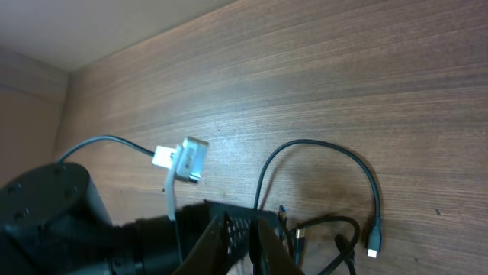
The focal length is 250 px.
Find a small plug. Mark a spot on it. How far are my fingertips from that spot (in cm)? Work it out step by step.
Where the fingertips would meet: at (241, 228), depth ≈ 9.5 cm
Small plug: at (375, 233), depth ≈ 28.0 cm
Ahead = object depth − fingertip depth = 28.0 − 9.5 = 18.5 cm
Right of the fingertips ≈ 15.3 cm
Down from the fingertips ≈ 7.5 cm
Total distance = √(ahead² + right² + down²) = √(18.5² + 15.3² + 7.5²) = 25.2 cm
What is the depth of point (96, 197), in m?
0.184
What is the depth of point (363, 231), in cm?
29.4
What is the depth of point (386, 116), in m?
0.304
